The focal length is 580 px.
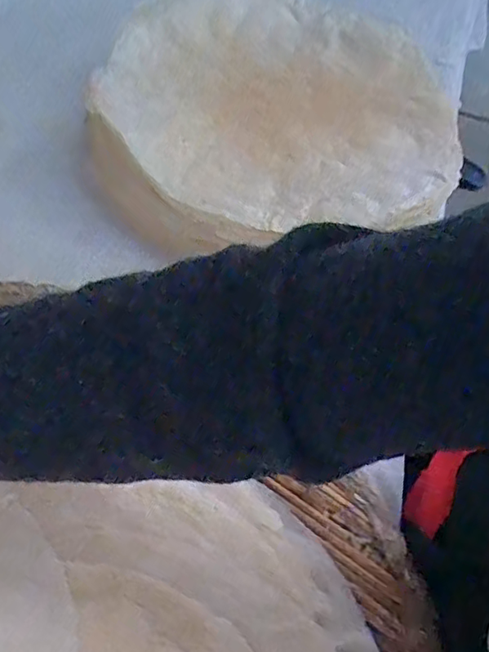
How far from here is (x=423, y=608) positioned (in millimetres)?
398

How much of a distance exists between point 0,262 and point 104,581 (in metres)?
0.324

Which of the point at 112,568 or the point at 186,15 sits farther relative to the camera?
the point at 186,15

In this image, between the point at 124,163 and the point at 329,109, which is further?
the point at 329,109

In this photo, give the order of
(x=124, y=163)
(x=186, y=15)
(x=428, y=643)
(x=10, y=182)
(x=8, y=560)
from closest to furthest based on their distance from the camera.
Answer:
(x=8, y=560)
(x=428, y=643)
(x=124, y=163)
(x=10, y=182)
(x=186, y=15)

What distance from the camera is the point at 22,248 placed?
1.797ft

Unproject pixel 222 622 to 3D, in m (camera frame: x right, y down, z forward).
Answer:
(-0.013, 0.177, 0.347)

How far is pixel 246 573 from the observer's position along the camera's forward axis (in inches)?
14.67

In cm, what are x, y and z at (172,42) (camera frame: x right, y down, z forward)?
(-8.0, -31.7, 64.3)

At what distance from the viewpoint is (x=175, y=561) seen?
0.362 meters

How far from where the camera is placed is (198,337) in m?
0.225

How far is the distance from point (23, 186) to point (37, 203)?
0.031 m

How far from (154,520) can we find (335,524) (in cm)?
13.9

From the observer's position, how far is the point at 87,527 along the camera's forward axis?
14.12 inches

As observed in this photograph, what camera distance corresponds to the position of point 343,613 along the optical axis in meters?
0.381

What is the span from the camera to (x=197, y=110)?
60.2 centimetres

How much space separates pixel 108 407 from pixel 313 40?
607 mm

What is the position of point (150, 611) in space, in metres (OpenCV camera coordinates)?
(-0.055, 0.167, 0.339)

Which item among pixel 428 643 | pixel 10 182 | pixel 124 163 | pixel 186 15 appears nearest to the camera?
pixel 428 643

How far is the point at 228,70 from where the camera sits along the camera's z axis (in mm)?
656

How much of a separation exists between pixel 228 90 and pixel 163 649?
541mm

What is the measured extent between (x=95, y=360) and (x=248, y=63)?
0.529 meters

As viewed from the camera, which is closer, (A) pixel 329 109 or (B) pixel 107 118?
(B) pixel 107 118
